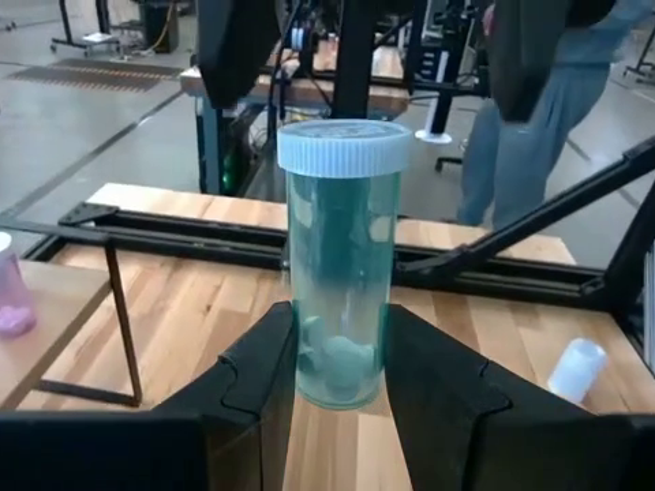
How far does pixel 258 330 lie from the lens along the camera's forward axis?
8.7 centimetres

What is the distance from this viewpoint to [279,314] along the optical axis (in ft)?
0.320

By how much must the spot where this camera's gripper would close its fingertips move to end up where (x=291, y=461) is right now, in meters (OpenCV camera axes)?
(-0.035, 0.161, 0.255)

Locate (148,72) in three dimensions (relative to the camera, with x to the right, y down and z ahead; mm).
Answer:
(-1819, -1749, 4385)

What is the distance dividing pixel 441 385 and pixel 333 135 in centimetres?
4.9

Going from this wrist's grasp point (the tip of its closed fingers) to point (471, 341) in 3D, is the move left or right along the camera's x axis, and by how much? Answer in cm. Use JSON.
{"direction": "right", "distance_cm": 15.8}

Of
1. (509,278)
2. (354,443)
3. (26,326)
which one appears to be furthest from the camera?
(509,278)

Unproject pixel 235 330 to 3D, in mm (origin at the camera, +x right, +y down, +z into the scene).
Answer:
(-103, 95, 486)

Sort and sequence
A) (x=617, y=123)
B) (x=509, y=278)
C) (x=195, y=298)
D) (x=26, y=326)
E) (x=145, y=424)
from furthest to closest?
1. (x=617, y=123)
2. (x=509, y=278)
3. (x=195, y=298)
4. (x=26, y=326)
5. (x=145, y=424)

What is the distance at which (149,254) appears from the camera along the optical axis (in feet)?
1.938

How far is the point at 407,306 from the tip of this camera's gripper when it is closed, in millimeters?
453

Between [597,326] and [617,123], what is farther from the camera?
[617,123]

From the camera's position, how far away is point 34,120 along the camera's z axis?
10.284 ft

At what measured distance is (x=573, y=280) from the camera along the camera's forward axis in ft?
1.963

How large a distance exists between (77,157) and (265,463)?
3110mm

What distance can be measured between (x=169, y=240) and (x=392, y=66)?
1276mm

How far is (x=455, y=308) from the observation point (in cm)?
55.3

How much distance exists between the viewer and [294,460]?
366 mm

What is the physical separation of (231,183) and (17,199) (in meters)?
1.258

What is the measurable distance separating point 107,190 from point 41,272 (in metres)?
0.467

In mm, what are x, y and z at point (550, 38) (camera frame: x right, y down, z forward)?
(42, -39, 85)

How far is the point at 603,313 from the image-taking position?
572 millimetres

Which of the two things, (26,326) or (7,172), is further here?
(7,172)

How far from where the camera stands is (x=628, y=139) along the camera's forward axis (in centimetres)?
357.4

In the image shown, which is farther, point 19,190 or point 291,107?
point 19,190

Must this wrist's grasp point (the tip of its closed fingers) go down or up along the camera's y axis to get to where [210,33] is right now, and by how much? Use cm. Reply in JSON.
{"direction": "up", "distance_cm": 7.1}

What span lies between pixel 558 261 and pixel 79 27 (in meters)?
5.790
